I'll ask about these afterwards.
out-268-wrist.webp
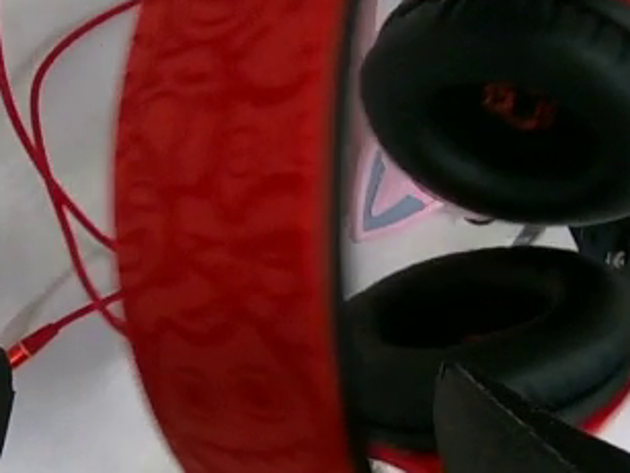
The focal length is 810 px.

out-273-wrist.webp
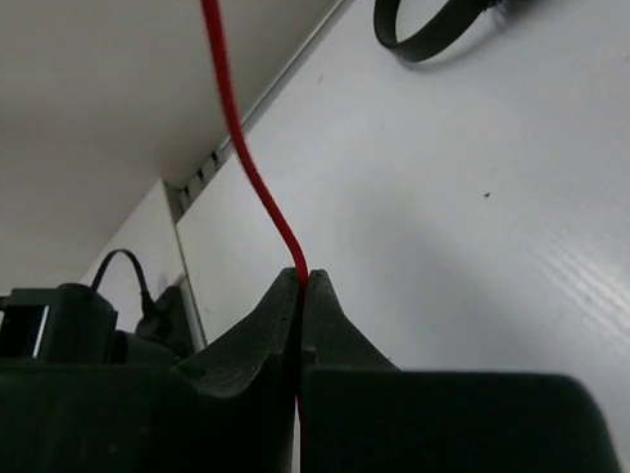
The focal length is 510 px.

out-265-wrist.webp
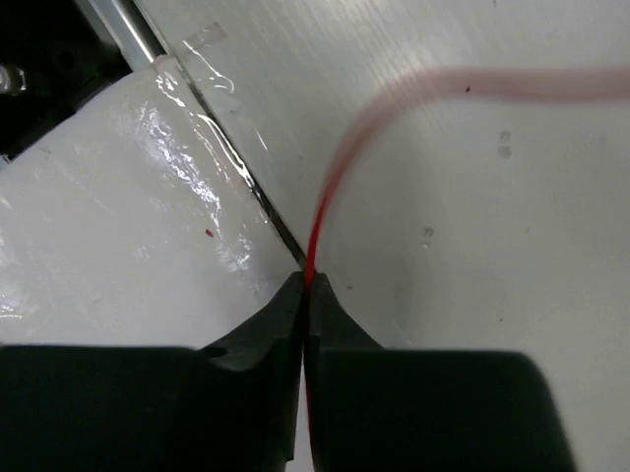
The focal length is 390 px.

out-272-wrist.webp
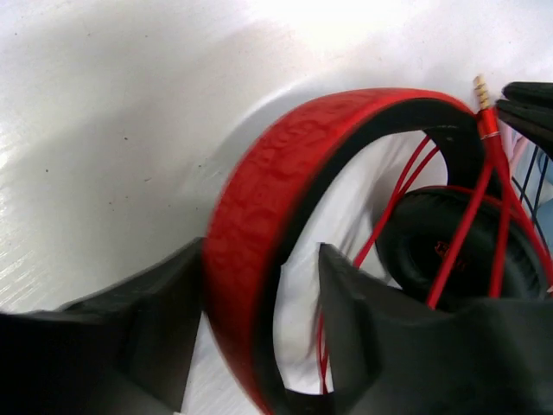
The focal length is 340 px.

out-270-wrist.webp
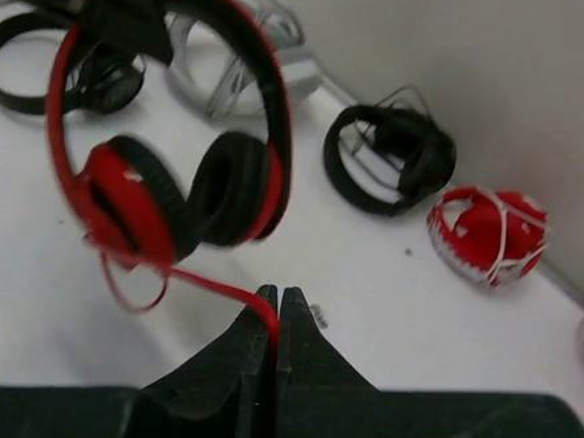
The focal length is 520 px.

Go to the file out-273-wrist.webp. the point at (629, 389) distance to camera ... 220 millimetres
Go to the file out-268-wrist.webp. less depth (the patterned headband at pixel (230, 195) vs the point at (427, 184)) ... the patterned headband at pixel (230, 195)
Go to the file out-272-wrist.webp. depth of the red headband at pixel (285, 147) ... 114 millimetres
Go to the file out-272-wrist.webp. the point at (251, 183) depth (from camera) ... 115 millimetres
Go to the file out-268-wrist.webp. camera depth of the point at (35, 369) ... 287 millimetres
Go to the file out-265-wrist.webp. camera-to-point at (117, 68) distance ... 141 millimetres
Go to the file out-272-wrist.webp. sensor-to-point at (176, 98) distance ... 138 millimetres
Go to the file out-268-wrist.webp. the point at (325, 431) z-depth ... 118 millimetres
